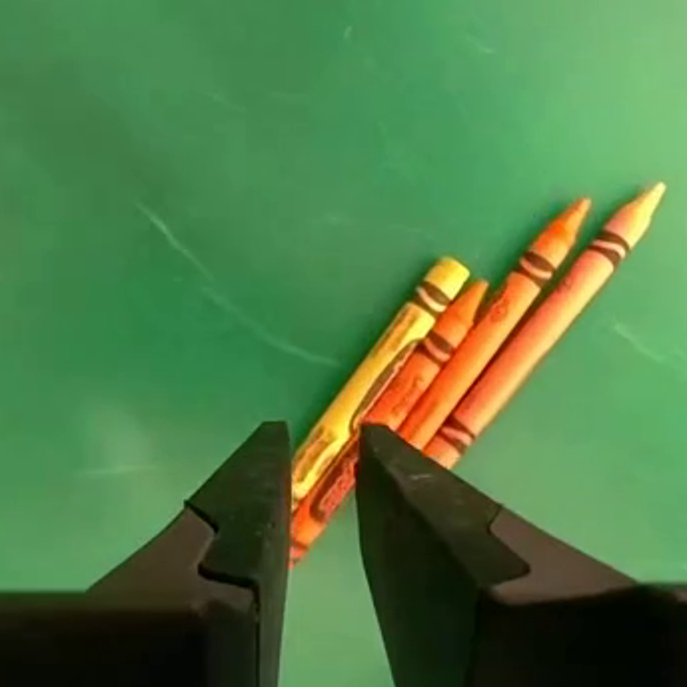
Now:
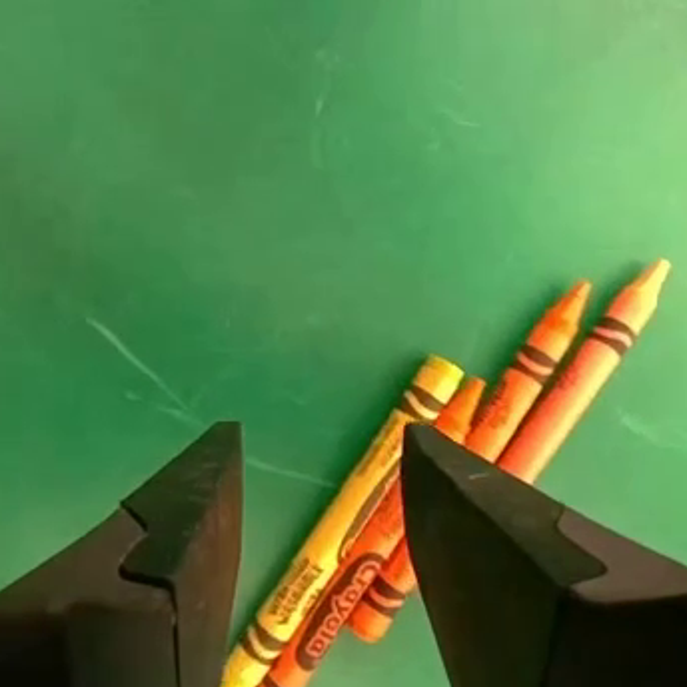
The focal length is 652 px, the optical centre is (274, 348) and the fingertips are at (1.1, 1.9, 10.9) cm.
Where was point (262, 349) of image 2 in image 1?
[292, 245]
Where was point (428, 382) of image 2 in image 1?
[438, 278]
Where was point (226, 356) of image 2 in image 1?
[261, 250]
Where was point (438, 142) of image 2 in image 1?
[457, 67]
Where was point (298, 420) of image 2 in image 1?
[320, 308]
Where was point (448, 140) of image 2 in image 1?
[468, 64]
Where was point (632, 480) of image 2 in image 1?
[617, 383]
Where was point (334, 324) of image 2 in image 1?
[357, 227]
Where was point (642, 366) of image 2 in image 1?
[634, 277]
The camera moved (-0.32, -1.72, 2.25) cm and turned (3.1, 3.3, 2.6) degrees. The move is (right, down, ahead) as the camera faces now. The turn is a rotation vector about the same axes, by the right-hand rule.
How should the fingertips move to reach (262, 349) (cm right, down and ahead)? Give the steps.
Match in image 1: (292, 245)
Lens distortion: small
Without the rotation = (292, 245) rotated by (-3.1, -3.3, -2.6) degrees = (251, 281)
Disparity in y = 281 - 349 = -68 px
Pixels from centre = 281 - 348 = -67 px
Depth = (focal length * move down - pixels from centre * move ahead) / disparity = (652 * (-1.72) - (-67) * 2.25) / (-68) = (-1121.44 - (-150.75)) / (-68) = -970.69 / (-68) = 14.3 cm
Right of the camera = (x - centre x) * depth / focal length = (262 - 274) * 14.3 / 652 = -0.3 cm
Down from the camera = (y - centre y) * depth / focal length = (349 - 348) * 14.3 / 652 = 0.0 cm
Offset = (right, down, depth) - fingertips = (-0.3, 0.0, 14.3) - (1.1, 1.9, 10.9) = (-1.4, -1.9, 3.4) cm
Is that point where the fingertips would close? no
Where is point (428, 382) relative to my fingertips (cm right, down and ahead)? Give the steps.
Match in image 1: (438, 278)
Lens distortion: small
Without the rotation = (438, 278) rotated by (-3.1, -3.3, -2.6) degrees = (395, 308)
Disparity in y = 308 - 382 = -74 px
Pixels from centre = 308 - 348 = -40 px
Depth = (focal length * move down - pixels from centre * move ahead) / disparity = (652 * (-1.72) - (-40) * 2.25) / (-74) = (-1121.44 - (-90)) / (-74) = -1031.44 / (-74) = 13.9 cm
Right of the camera = (x - centre x) * depth / focal length = (428 - 274) * 13.9 / 652 = 3.3 cm
Down from the camera = (y - centre y) * depth / focal length = (382 - 348) * 13.9 / 652 = 0.7 cm
Offset = (right, down, depth) - fingertips = (3.3, 0.7, 13.9) - (1.1, 1.9, 10.9) = (2.2, -1.2, 3.0) cm
Is that point where the fingertips would close? no
